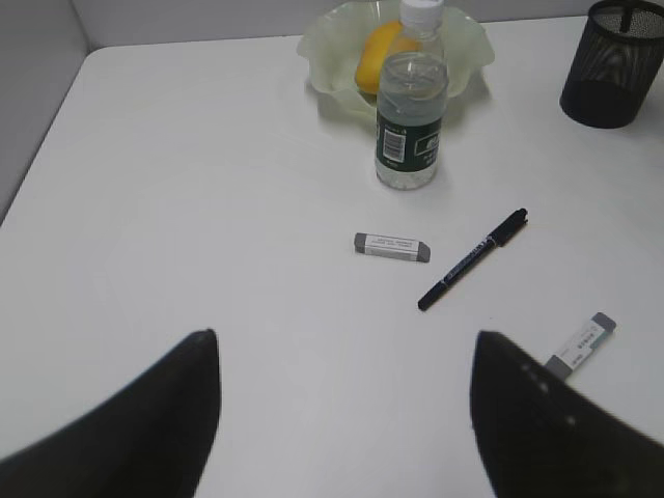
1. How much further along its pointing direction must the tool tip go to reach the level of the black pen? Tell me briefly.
30.8 centimeters more.
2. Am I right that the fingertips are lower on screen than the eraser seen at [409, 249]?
Yes.
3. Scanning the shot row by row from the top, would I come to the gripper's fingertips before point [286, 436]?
Yes.
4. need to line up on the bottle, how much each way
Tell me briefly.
Slide 5.9 centimeters to the right and 4.7 centimeters up.
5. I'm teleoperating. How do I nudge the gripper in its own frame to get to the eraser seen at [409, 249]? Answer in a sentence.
Go 6.0 centimeters to the right, 9.4 centimeters down and 29.8 centimeters forward.
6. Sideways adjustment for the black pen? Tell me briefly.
13.8 centimeters to the right, more or less.
